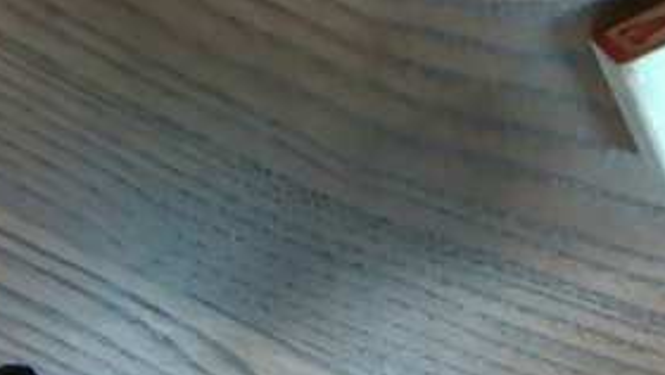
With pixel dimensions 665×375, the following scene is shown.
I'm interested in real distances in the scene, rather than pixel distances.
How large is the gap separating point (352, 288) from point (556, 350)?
0.05 m

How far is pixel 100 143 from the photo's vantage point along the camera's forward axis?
0.18 meters

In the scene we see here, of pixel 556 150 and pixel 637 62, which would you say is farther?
pixel 556 150

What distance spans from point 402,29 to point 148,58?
56 mm

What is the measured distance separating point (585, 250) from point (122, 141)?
11.1 cm

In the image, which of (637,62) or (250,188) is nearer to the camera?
(637,62)

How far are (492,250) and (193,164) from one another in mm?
73

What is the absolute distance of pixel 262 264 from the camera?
0.624ft

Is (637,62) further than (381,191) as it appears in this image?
No

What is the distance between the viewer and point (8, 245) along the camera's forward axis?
0.20 meters

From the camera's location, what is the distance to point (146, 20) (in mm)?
172

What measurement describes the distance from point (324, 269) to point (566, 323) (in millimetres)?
61

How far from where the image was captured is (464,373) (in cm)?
19.5

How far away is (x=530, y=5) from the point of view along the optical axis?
16.0 centimetres

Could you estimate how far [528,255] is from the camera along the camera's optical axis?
0.594 ft

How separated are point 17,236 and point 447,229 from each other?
0.337ft

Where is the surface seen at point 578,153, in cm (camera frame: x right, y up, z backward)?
(5.6, 0.8, -17.0)

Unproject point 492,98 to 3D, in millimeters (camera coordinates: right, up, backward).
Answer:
(36, 20, -168)

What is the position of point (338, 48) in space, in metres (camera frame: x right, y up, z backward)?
(0.002, 0.030, -0.169)

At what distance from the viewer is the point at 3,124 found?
18.5 cm

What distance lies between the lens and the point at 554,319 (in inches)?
7.33
